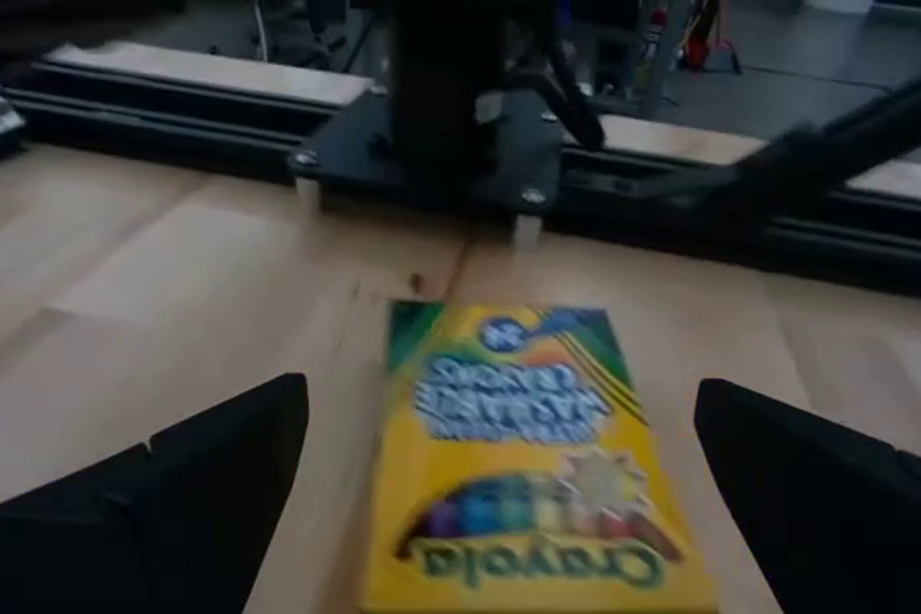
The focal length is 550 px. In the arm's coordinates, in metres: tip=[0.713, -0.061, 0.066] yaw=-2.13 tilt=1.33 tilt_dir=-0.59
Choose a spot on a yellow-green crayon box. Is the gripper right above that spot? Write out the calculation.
Yellow-green crayon box: pixel (519, 461)
Where the gripper would land: (494, 499)
Error right in the picture ≈ 0.007 m
Error up in the picture ≈ 0.011 m
Picture right, in the arm's axes = (cos(yaw), sin(yaw)) = (cos(-2.13), sin(-2.13)) = (-0.531, -0.848)
Picture up, in the arm's axes = (-sin(yaw), cos(yaw)) = (0.848, -0.531)
Move = error right × picture right + error up × picture up = 0.007 × (-0.531, -0.848) + 0.011 × (0.848, -0.531) = (0.006, -0.012) m
Target = tip + move = (0.713, -0.061) + (0.006, -0.012) = (0.719, -0.073) m
Length of the move = √(0.006² + (-0.012)²) = 0.013 m
Lined up (within 0.02 m)? 0.013 < 0.02, so yes
